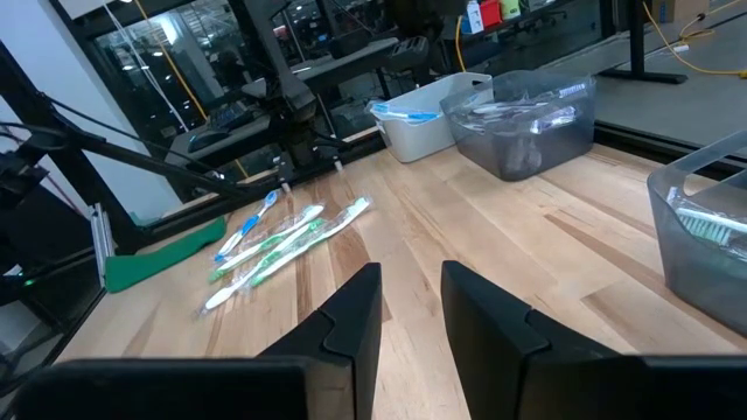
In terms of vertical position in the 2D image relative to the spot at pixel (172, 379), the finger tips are further up.
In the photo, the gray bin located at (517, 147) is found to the right of the gripper.
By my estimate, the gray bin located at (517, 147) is 446 millimeters from the camera.
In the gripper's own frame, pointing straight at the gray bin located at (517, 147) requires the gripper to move down.
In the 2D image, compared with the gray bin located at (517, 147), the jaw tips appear lower.
